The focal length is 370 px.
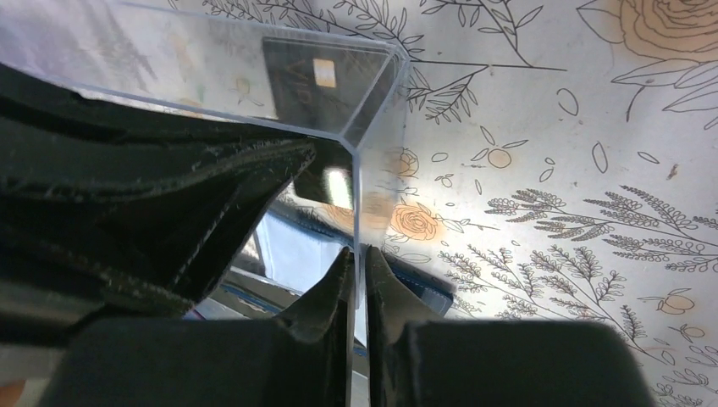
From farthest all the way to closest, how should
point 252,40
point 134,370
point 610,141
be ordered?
point 252,40, point 610,141, point 134,370

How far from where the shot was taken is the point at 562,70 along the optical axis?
116mm

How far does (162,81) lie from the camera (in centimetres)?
21.9

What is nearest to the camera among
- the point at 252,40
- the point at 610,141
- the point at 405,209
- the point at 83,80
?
the point at 610,141

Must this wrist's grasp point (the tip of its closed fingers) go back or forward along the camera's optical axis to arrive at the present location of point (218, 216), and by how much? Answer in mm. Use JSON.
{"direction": "back", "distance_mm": 22}

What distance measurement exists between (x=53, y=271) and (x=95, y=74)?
226 mm

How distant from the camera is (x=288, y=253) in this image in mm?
275

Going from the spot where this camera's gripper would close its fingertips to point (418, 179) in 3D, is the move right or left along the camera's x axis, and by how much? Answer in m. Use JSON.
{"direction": "right", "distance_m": 0.028}

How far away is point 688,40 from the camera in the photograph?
97 mm

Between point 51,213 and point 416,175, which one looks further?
point 416,175

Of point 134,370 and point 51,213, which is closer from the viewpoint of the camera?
point 134,370

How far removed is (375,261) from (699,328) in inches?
5.95

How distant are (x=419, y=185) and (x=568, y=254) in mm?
75

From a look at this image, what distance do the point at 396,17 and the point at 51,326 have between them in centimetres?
13.4

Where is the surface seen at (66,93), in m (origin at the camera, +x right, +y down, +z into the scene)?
(-0.079, -0.030, 0.097)

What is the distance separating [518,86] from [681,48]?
0.043 m

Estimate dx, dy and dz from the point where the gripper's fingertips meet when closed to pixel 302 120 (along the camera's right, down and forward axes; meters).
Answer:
(-0.028, -0.060, 0.025)

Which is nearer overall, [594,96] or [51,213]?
[51,213]

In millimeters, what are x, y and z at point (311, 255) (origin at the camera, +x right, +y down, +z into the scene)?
(-36, 34, 259)

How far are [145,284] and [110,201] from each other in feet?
0.109

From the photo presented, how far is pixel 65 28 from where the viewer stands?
230 mm

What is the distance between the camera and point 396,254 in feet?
0.742

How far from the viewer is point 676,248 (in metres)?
0.138

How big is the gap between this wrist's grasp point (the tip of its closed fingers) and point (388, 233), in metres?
0.068

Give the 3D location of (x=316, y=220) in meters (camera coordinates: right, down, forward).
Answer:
(-0.031, 0.008, 0.244)

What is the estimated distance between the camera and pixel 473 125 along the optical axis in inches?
5.69

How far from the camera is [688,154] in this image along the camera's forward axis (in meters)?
0.116
